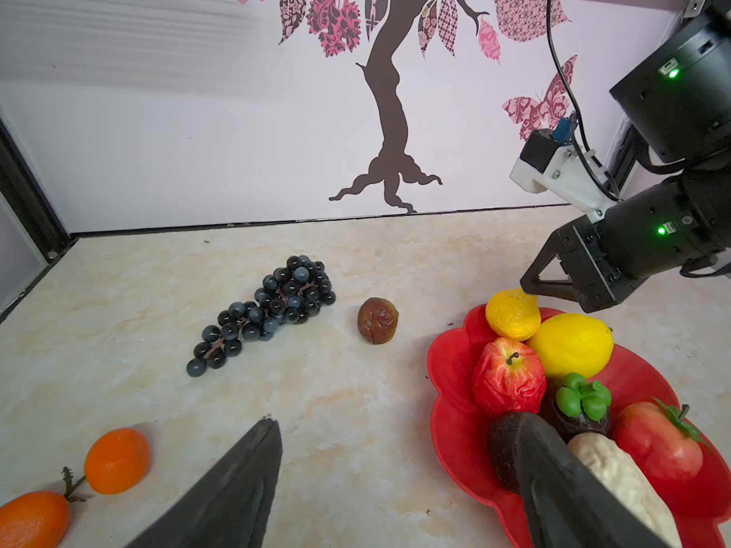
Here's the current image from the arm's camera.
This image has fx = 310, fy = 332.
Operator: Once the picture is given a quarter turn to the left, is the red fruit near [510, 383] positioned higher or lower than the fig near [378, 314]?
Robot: higher
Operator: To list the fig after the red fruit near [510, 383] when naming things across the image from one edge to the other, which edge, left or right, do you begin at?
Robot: right
